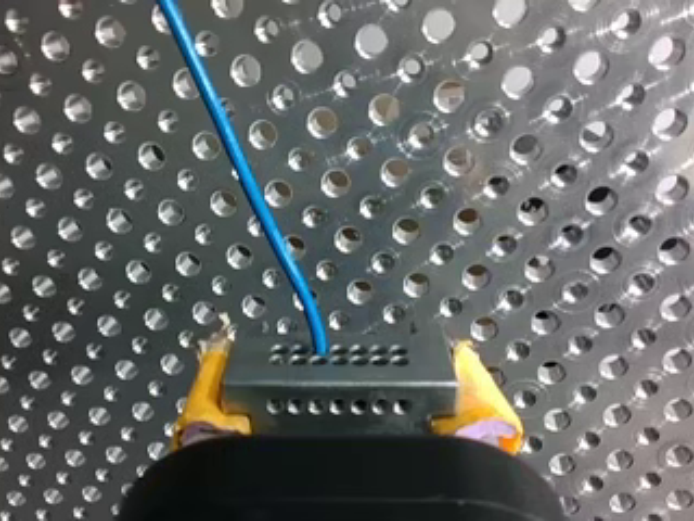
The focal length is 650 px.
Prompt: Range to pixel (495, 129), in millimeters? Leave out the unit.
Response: 202

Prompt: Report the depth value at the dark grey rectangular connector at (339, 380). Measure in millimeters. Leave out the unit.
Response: 114

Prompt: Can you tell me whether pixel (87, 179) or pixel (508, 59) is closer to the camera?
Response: pixel (508, 59)

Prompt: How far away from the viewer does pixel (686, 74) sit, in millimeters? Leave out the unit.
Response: 189

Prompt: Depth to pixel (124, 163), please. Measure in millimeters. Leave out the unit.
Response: 223

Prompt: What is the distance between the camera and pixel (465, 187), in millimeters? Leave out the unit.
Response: 210

